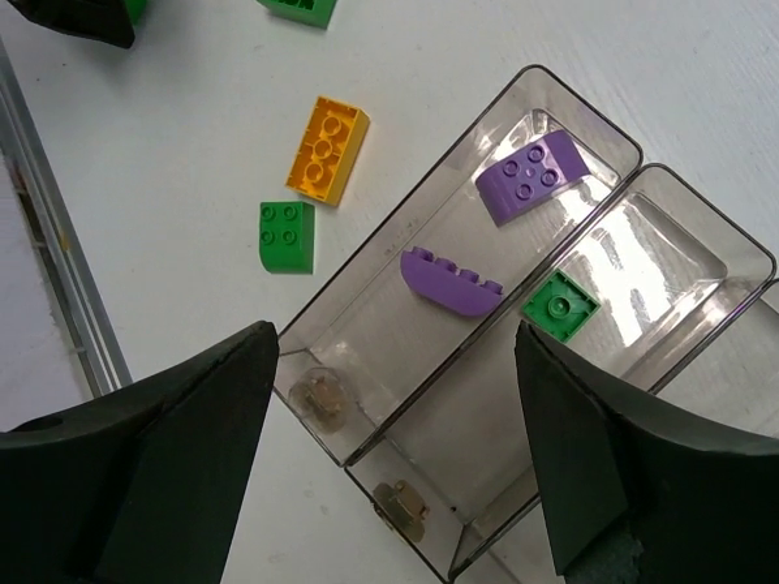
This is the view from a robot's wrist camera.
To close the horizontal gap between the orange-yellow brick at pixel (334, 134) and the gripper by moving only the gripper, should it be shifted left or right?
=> Left
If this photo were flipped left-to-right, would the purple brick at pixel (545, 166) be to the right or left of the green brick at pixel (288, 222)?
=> Left
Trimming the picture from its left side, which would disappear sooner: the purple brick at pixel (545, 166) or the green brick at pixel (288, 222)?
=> The green brick
